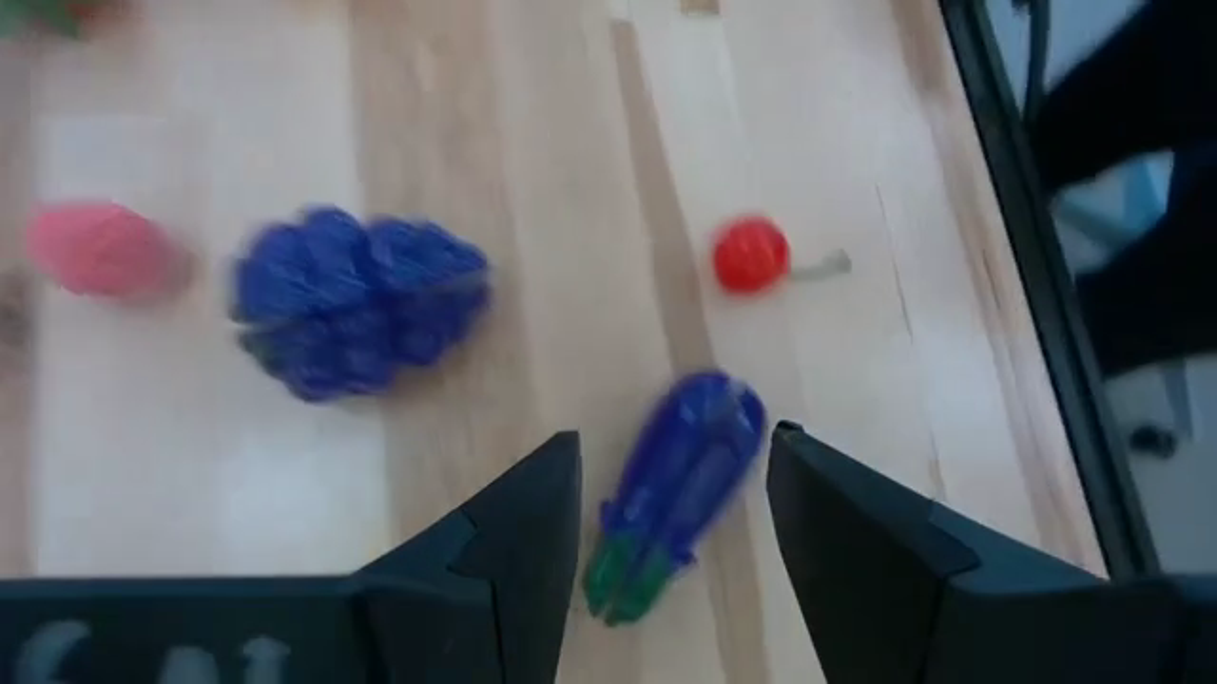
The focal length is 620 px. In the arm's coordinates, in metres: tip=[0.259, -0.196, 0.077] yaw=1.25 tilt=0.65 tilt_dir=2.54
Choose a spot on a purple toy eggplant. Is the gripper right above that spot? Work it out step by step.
Purple toy eggplant: pixel (704, 434)
Where the gripper would land: (590, 483)
Offset right in the picture ≈ 0.026 m
Offset up in the picture ≈ 0.012 m
Picture right, in the arm's axes = (cos(yaw), sin(yaw)) = (cos(1.25), sin(1.25)) = (0.315, 0.949)
Picture up, in the arm's axes = (-sin(yaw), cos(yaw)) = (-0.949, 0.315)
Move = offset right × picture right + offset up × picture up = 0.026 × (0.315, 0.949) + 0.012 × (-0.949, 0.315) = (-0.003, 0.028) m
Target = tip + move = (0.259, -0.196) + (-0.003, 0.028) = (0.256, -0.168) m
Length of the move = √((-0.003)² + 0.028²) = 0.028 m
Lined up (within 0.02 m)? 0.028 ≥ 0.02, so no
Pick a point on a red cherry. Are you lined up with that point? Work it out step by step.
Red cherry: pixel (750, 246)
Where the gripper would land: (590, 483)
Offset right in the picture ≈ 0.046 m
Offset up in the picture ≈ 0.072 m
Picture right, in the arm's axes = (cos(yaw), sin(yaw)) = (cos(1.25), sin(1.25)) = (0.315, 0.949)
Picture up, in the arm's axes = (-sin(yaw), cos(yaw)) = (-0.949, 0.315)
Move = offset right × picture right + offset up × picture up = 0.046 × (0.315, 0.949) + 0.072 × (-0.949, 0.315) = (-0.054, 0.066) m
Target = tip + move = (0.259, -0.196) + (-0.054, 0.066) = (0.205, -0.130) m
Length of the move = √((-0.054)² + 0.066²) = 0.085 m
Lined up (within 0.02 m)? 0.085 ≥ 0.02, so no
